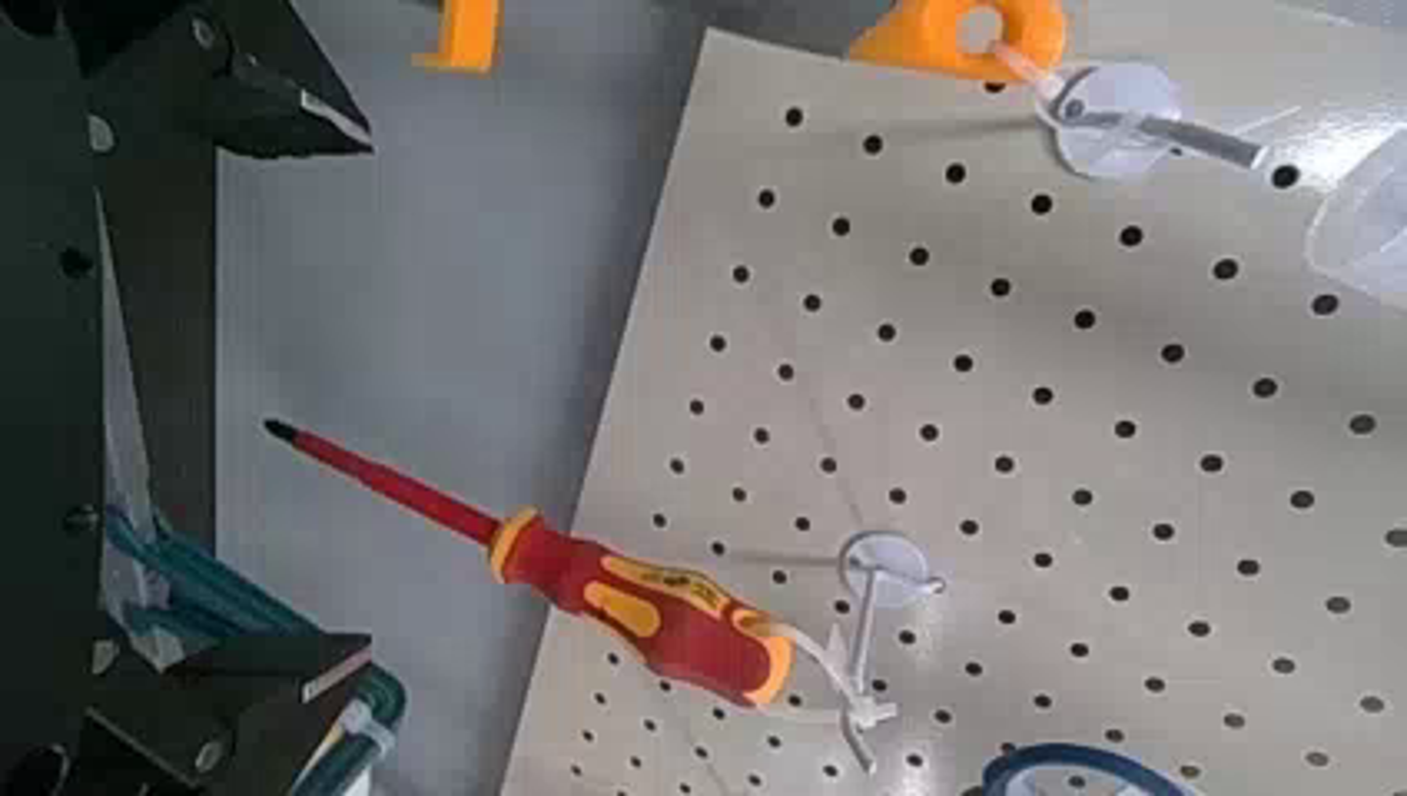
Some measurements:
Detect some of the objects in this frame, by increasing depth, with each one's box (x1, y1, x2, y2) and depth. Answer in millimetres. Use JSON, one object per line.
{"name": "red yellow screwdriver", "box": [265, 421, 793, 706], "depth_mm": 213}
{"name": "yellow plastic part", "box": [733, 610, 793, 706], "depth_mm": 214}
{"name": "yellow plastic part", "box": [584, 584, 660, 637], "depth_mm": 217}
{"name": "yellow plastic part", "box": [488, 507, 538, 584], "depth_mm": 228}
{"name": "white pegboard", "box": [504, 0, 1407, 796], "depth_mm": 247}
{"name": "white pegboard hook", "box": [840, 531, 946, 773], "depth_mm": 291}

